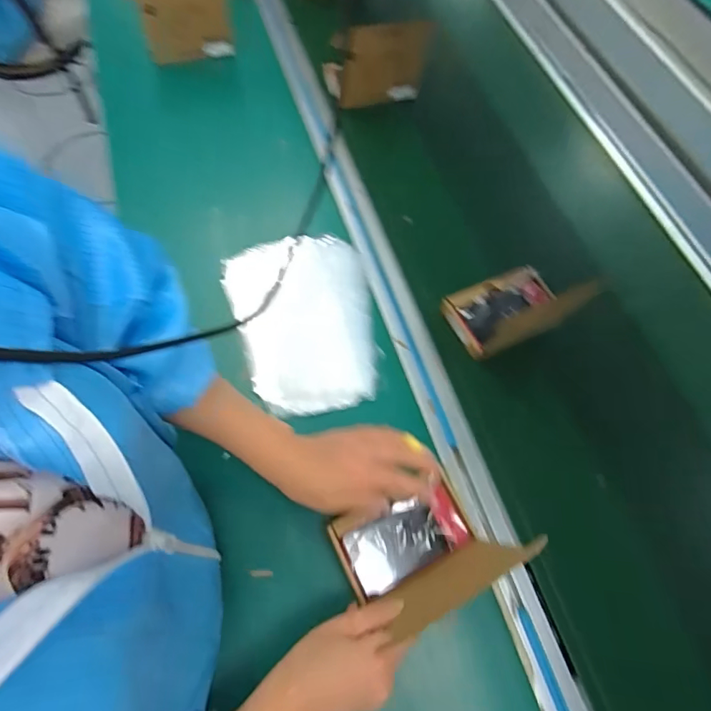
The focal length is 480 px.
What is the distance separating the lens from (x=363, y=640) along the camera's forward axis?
0.35 meters

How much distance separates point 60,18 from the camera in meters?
1.11

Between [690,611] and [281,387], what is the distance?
2.228 ft

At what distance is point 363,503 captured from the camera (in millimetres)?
426

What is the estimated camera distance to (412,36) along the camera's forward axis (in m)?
0.68

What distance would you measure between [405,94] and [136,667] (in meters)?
0.81

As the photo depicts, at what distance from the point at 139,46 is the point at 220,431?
70.8 centimetres

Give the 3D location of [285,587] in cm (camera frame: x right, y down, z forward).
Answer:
(-6.8, 22.5, 46.0)

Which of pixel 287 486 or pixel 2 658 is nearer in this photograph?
pixel 2 658

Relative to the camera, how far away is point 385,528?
1.511 feet

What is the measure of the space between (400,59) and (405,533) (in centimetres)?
65.9

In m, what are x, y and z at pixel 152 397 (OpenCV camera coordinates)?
(-0.154, 0.032, 0.361)

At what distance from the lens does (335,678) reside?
13.30 inches

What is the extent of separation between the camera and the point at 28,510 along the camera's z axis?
185 millimetres

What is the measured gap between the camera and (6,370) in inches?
7.50

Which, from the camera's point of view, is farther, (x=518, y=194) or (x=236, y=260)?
(x=518, y=194)

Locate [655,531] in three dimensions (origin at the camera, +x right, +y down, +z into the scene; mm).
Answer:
(473, 277, 754)

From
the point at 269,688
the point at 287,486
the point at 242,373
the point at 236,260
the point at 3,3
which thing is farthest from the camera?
the point at 3,3

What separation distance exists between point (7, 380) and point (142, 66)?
783mm

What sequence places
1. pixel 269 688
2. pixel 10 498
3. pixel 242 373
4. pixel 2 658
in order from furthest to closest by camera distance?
pixel 242 373
pixel 269 688
pixel 10 498
pixel 2 658

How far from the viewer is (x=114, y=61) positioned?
75.7 cm

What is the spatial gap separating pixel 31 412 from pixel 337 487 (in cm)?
26.9

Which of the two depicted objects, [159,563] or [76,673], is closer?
[76,673]
